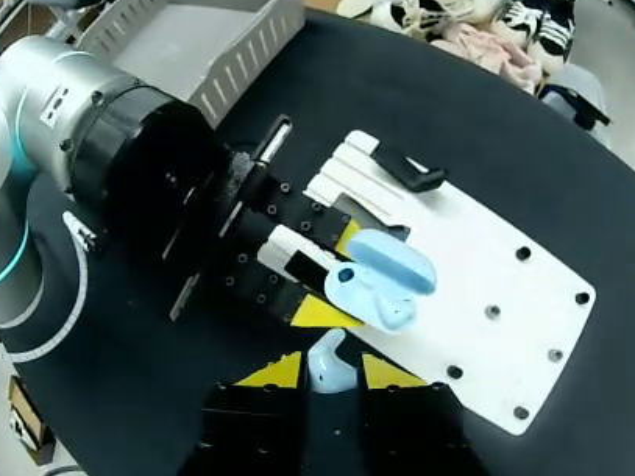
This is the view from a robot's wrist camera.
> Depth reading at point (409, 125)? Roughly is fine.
around 317 millimetres
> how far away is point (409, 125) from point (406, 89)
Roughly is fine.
around 50 millimetres
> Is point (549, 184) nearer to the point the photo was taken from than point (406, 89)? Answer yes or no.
yes
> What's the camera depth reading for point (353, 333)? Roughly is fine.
around 267 millimetres
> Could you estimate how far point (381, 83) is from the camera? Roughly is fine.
around 336 millimetres
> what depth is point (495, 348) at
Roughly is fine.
around 242 millimetres
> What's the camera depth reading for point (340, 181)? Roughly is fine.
around 301 millimetres
